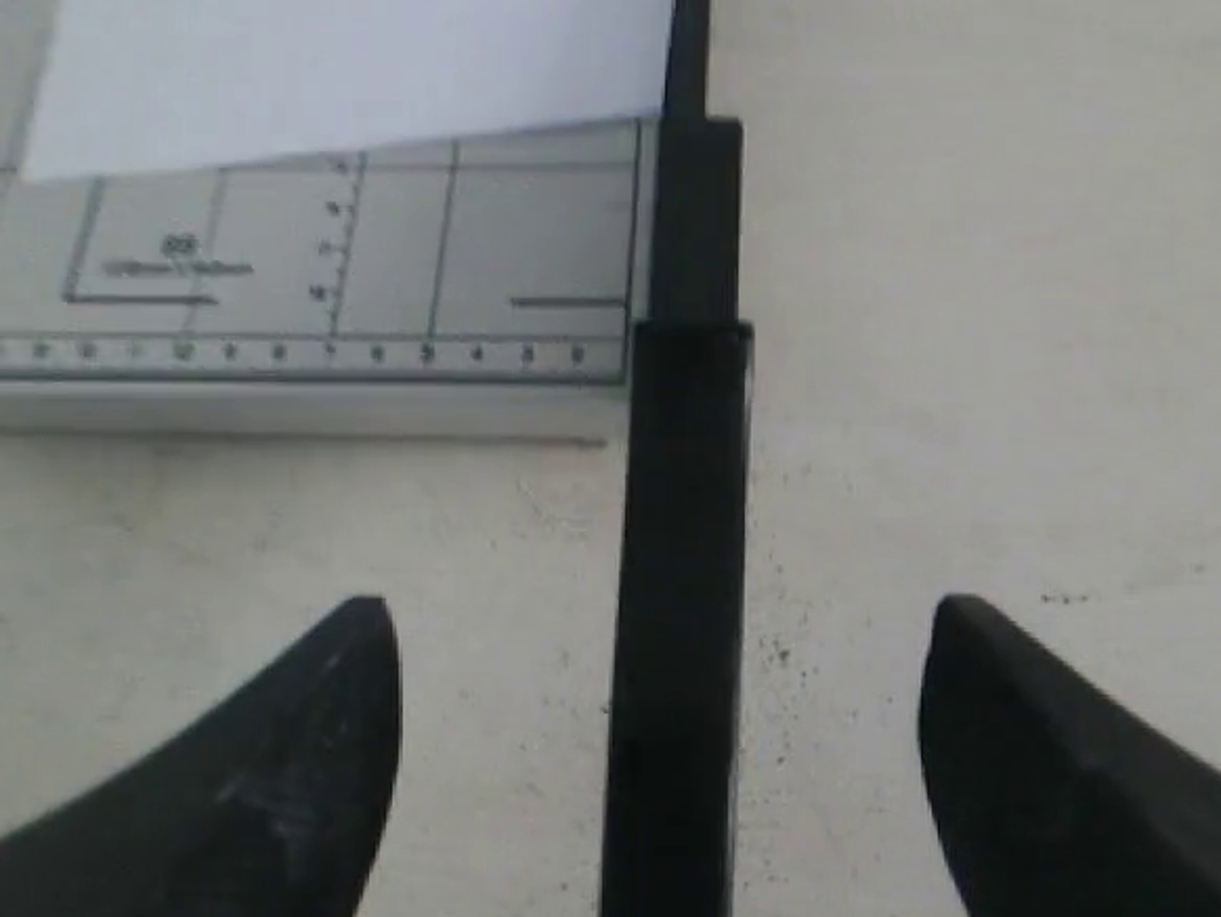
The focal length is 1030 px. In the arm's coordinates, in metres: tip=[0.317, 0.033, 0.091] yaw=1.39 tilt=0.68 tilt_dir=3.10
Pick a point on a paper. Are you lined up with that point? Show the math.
Paper: pixel (212, 49)
Spot straight below the gripper: (680, 678)
Error right in the image ~ -0.112 m
Error up in the image ~ 0.139 m
Image right, in the arm's axes = (cos(yaw), sin(yaw)) = (cos(1.39), sin(1.39)) = (0.180, 0.984)
Image up, in the arm's axes = (-sin(yaw), cos(yaw)) = (-0.984, 0.180)
Move = error right * image right + error up * image up = -0.112 * (0.180, 0.984) + 0.139 * (-0.984, 0.180) = (-0.157, -0.085) m
New position = tip + move = (0.317, 0.033) + (-0.157, -0.085) = (0.160, -0.052) m
Length of the move = sqrt((-0.157)**2 + (-0.085)**2) = 0.179 m
Lined up (within 0.02 m)? 0.179 >= 0.02, so no
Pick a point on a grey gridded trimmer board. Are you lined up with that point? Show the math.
Grey gridded trimmer board: pixel (445, 288)
Spot straight below the gripper: (680, 678)
Error right in the image ~ -0.052 m
Error up in the image ~ 0.078 m
Image right, in the arm's axes = (cos(yaw), sin(yaw)) = (cos(1.39), sin(1.39)) = (0.180, 0.984)
Image up, in the arm's axes = (-sin(yaw), cos(yaw)) = (-0.984, 0.180)
Move = error right * image right + error up * image up = -0.052 * (0.180, 0.984) + 0.078 * (-0.984, 0.180) = (-0.086, -0.037) m
New position = tip + move = (0.317, 0.033) + (-0.086, -0.037) = (0.231, -0.004) m
Length of the move = sqrt((-0.086)**2 + (-0.037)**2) = 0.094 m
Lined up (within 0.02 m)? 0.094 >= 0.02, so no
